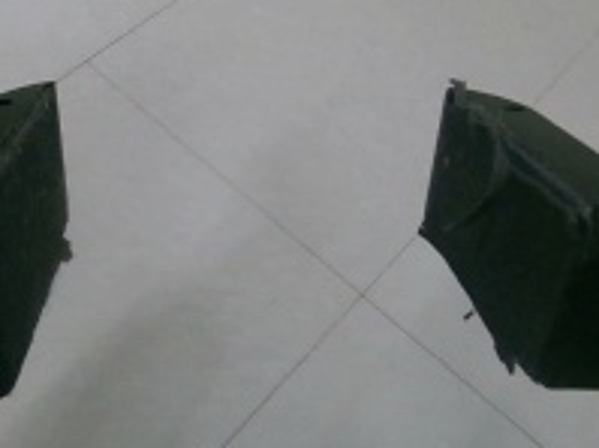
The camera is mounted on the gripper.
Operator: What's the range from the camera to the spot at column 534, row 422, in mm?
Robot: Approx. 141 mm
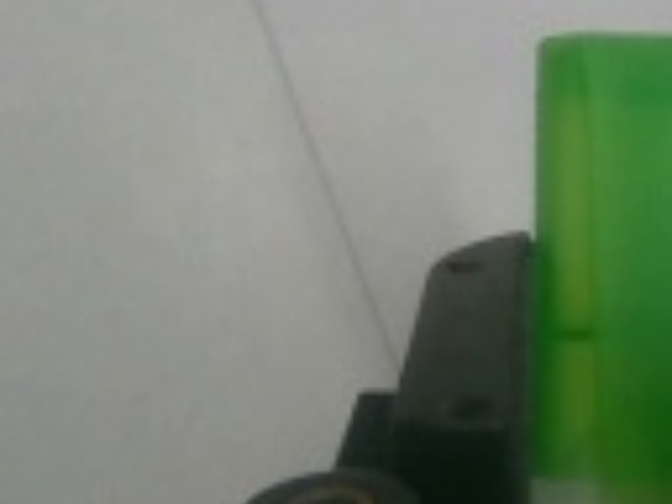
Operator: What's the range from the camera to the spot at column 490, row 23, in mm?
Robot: Approx. 200 mm
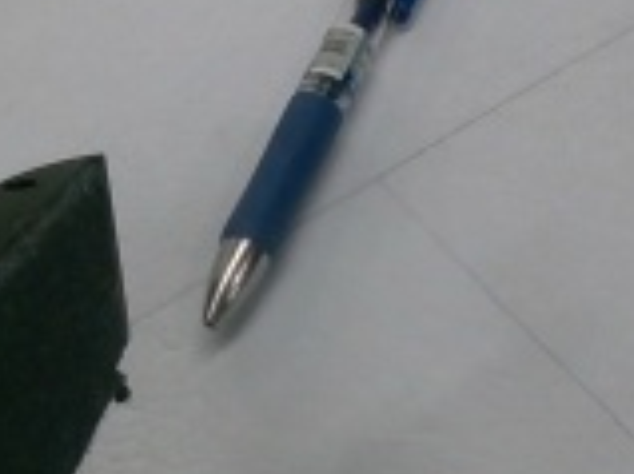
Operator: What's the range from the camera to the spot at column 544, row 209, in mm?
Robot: Approx. 174 mm
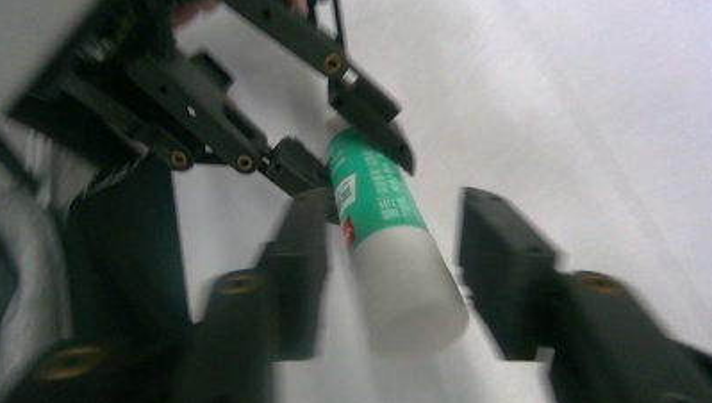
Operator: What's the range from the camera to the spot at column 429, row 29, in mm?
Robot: Approx. 201 mm
